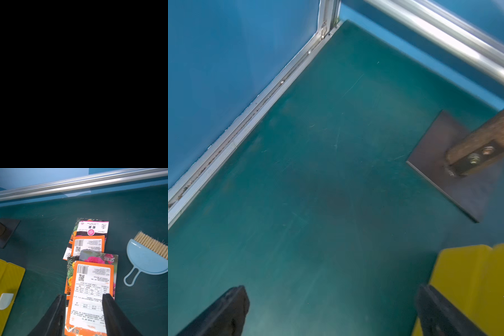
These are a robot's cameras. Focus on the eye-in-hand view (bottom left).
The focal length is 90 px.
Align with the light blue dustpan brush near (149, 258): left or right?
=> right
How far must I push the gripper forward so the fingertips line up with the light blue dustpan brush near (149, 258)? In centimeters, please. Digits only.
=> 17.2
